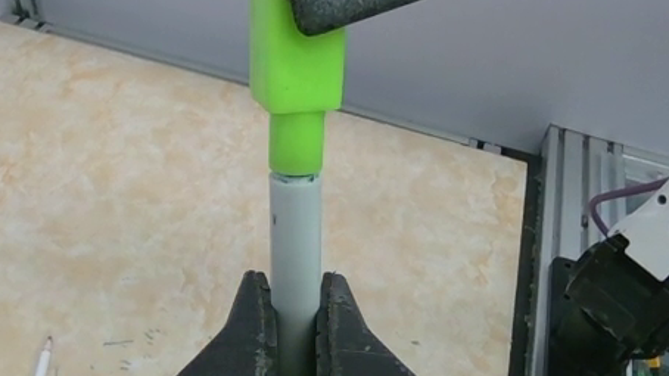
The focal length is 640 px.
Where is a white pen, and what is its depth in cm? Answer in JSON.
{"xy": [46, 351], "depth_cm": 53.4}
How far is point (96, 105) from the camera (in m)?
0.745
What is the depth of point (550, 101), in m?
0.762
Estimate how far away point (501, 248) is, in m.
0.658
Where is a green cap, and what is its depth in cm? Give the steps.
Location: (293, 59)
Opposite edges: (251, 61), (344, 61)
Size in pixels = 344 - 251 = 93 px
Actual size ≈ 1.4 cm
Distance from the camera = focal length × actual size / size in pixels = 640 × 1.4 / 93 = 9.6 cm
